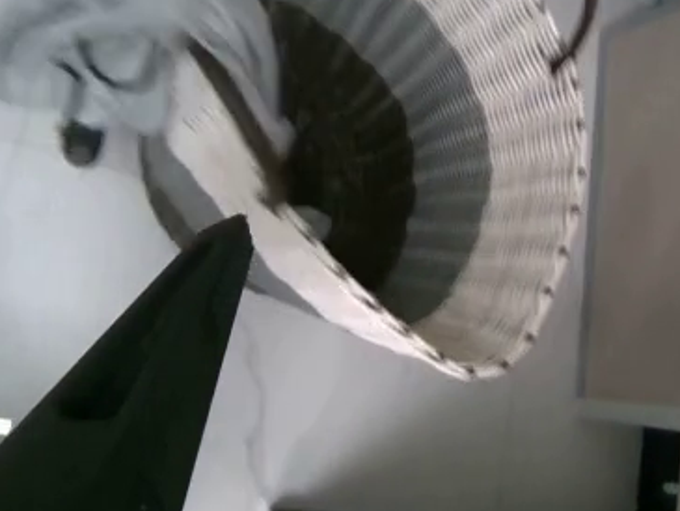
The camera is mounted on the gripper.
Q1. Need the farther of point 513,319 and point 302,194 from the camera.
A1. Point 302,194.

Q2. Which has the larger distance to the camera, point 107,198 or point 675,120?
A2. Point 675,120.

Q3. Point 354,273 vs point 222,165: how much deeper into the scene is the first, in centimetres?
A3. 37.1 cm.

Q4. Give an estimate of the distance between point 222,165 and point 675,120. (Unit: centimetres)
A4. 94.5 cm.

